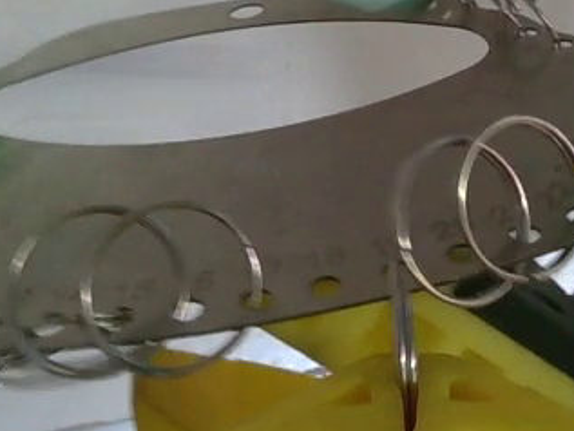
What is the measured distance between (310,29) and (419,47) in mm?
57

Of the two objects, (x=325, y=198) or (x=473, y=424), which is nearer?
(x=473, y=424)

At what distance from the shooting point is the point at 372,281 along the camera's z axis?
0.100 meters

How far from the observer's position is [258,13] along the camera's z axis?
0.259 metres

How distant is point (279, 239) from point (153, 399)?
3.0 cm

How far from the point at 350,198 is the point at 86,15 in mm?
152

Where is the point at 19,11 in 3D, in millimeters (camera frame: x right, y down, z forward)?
(-81, -62, 224)

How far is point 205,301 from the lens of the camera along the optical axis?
105mm

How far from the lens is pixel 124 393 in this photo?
33.3 centimetres

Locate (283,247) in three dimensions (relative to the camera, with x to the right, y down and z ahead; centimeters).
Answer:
(0.0, 0.4, 10.7)

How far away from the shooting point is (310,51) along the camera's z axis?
278 millimetres

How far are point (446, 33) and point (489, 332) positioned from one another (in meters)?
0.229

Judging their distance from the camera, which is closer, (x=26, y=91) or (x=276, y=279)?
(x=276, y=279)

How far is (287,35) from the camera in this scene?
0.884 feet

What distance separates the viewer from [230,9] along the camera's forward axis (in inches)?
9.98

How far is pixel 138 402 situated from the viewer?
0.113 m

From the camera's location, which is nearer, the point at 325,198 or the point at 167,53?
the point at 325,198

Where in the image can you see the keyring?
[404,343]
